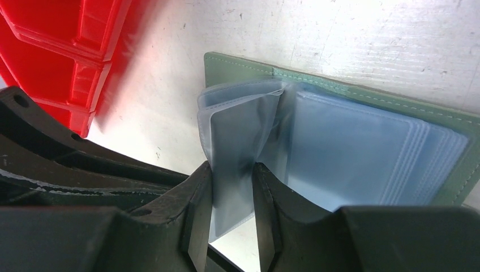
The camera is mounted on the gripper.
how far left or right do the fingers have to go to be in line with the red plastic tray at (60, 33)

5.5 inches to the left

Project the fingertip-to-red plastic tray at (60, 33) vector onto the approach axis: how long is it?

4.3 inches

